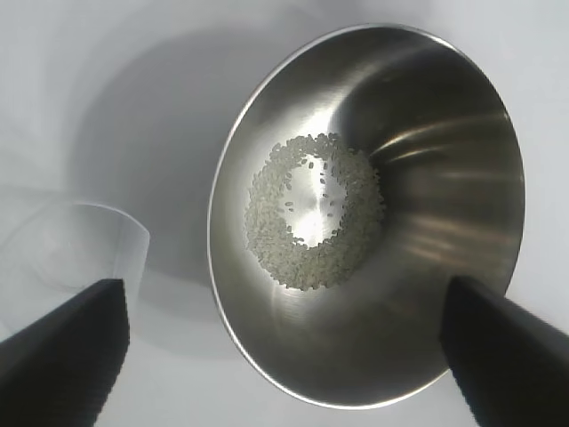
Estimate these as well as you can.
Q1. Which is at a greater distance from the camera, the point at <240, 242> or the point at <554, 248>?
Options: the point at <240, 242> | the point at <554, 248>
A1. the point at <554, 248>

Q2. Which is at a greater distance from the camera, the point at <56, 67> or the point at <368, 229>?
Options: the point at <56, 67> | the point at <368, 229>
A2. the point at <368, 229>

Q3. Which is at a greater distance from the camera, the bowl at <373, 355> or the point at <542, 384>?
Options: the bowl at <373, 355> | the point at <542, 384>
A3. the bowl at <373, 355>

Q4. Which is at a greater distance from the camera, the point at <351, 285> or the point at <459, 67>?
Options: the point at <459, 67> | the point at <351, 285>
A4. the point at <351, 285>

